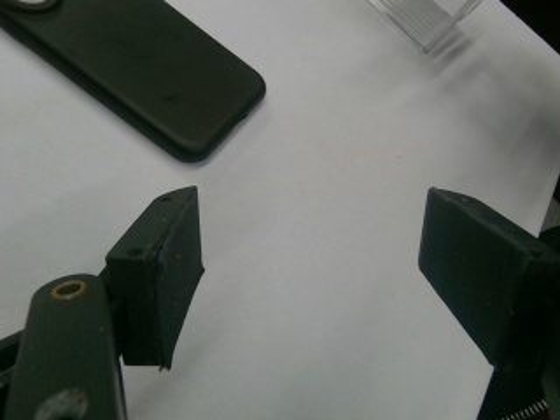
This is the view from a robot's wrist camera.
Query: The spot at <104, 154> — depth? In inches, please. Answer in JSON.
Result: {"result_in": 6.6}
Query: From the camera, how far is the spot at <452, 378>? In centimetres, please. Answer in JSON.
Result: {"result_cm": 19.3}
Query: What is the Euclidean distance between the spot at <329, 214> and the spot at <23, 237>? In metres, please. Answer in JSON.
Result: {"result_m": 0.141}
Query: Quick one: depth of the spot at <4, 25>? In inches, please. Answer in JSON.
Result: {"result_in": 6.7}
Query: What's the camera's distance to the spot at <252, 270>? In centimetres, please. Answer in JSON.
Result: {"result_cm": 17.4}
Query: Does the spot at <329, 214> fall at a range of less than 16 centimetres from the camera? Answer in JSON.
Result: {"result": false}
